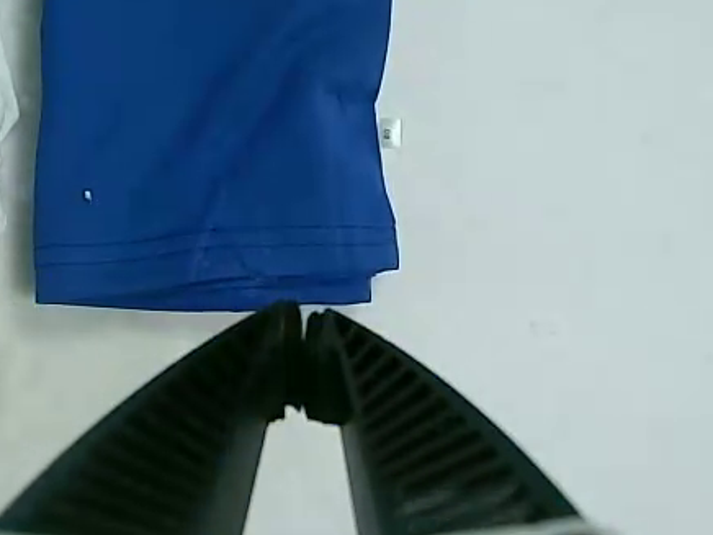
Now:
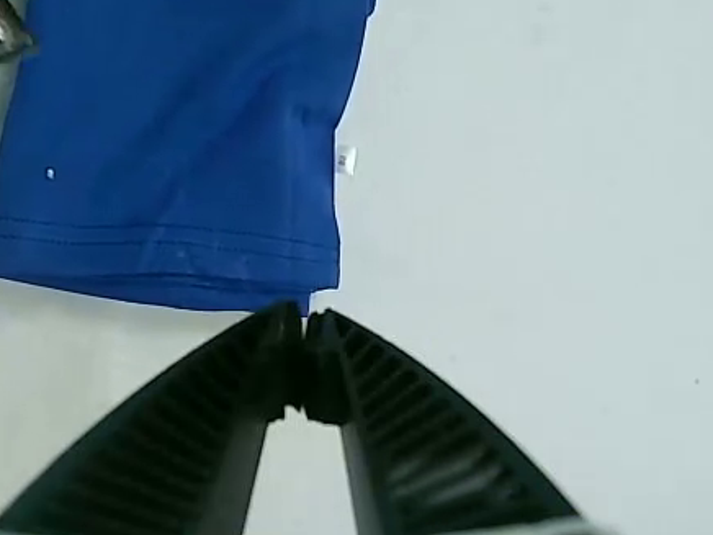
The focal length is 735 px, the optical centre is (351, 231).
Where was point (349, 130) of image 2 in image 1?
[390, 102]
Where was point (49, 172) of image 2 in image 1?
[87, 194]
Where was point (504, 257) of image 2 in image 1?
[577, 210]
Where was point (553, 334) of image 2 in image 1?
[642, 285]
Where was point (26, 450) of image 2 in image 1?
hidden
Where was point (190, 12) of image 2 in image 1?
[206, 5]
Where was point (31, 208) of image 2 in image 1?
[75, 232]
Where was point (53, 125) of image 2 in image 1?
[84, 145]
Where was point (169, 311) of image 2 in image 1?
[229, 314]
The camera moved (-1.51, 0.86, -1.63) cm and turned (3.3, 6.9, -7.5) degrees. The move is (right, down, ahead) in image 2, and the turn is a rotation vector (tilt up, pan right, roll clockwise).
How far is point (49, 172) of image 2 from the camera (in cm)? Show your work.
Same point in image 1: (87, 194)
Lens distortion: small
Without the rotation = (87, 194) rotated by (-3.3, -6.9, 7.5) degrees = (-12, 194)
Parallax in x = -12 − 49 = -61 px
Pixels from centre = -12 − 351 = -363 px
Depth = (focal length × move right − pixels from centre × move ahead) ÷ parallax = (735 × (-1.51) − (-363) × (-1.63)) ÷ (-61) = (-1109.85 − 591.69) ÷ (-61) = -1701.54 ÷ (-61) = 27.9 cm
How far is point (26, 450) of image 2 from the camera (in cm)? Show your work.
Same point in image 1: hidden, so can't triangulate
Estimated depth ≈ 28.3 cm
